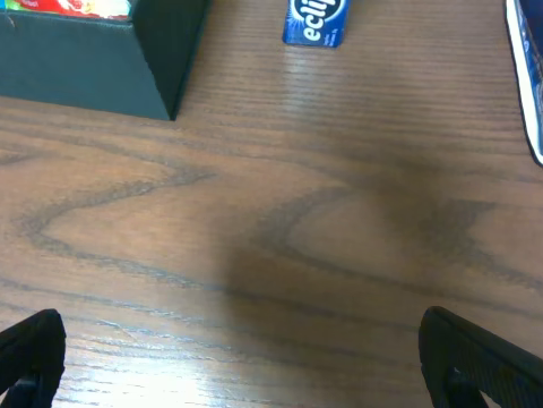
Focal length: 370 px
sensor-to-surface at (373, 171) distance	22 cm
true distance the surface at (373, 171) to the surface at (385, 62)	8 cm
depth at the surface at (187, 196)	21 cm
the surface at (182, 320) depth	19 cm
distance from camera to the surface at (535, 122)	22 cm
depth diff the surface at (385, 62) - the surface at (476, 274)	4 cm
depth reading for the surface at (359, 325)	19 cm
